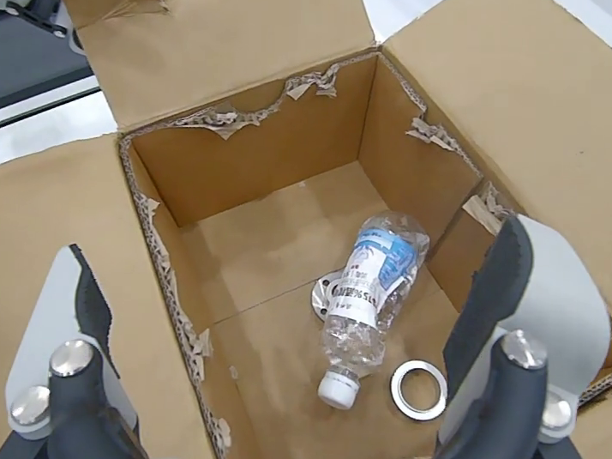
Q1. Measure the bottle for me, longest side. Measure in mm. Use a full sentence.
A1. At full length, the bottle measures close to 181 mm.

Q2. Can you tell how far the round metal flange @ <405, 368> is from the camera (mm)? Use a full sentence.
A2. The photo places the round metal flange @ <405, 368> at a depth of 375 mm.

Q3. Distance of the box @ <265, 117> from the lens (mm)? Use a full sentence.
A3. The box @ <265, 117> is at a depth of 367 mm.

